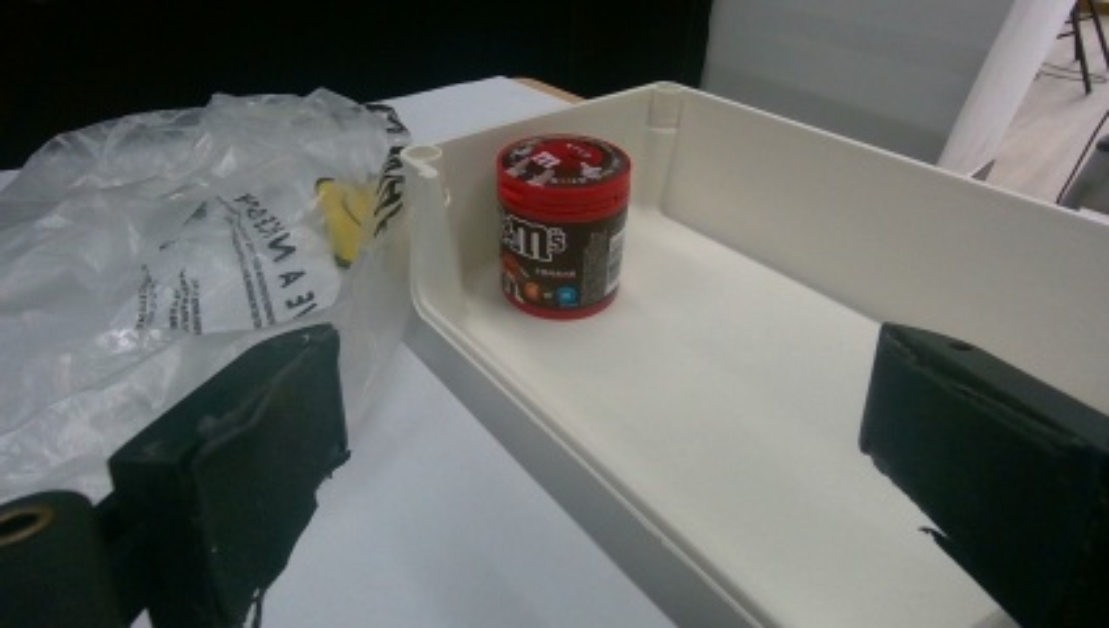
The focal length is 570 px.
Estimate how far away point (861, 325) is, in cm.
30.2
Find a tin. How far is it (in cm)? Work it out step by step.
Location: (563, 226)
Edges: (564, 137), (564, 317)
Span in pixels = 317 − 137 = 180 px
Actual span ≈ 8.9 cm
Depth = focal length × actual span / span in pixels = 570 × 8.9 / 180 = 28.2 cm
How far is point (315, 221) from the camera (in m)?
0.343
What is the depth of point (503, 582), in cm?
18.9
